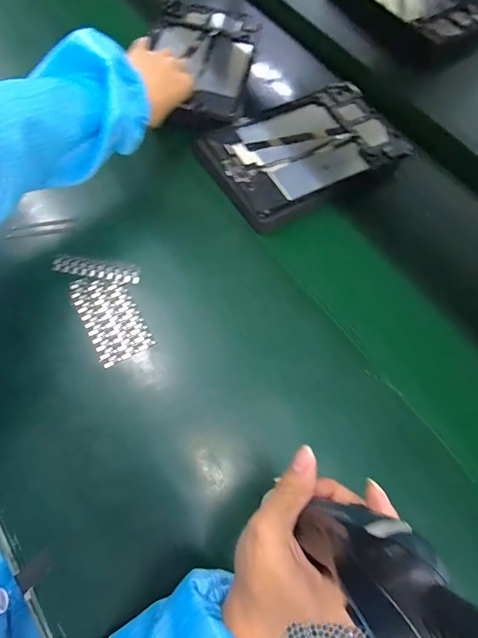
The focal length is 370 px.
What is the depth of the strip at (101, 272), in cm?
42.8
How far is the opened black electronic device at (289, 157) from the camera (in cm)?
48.1
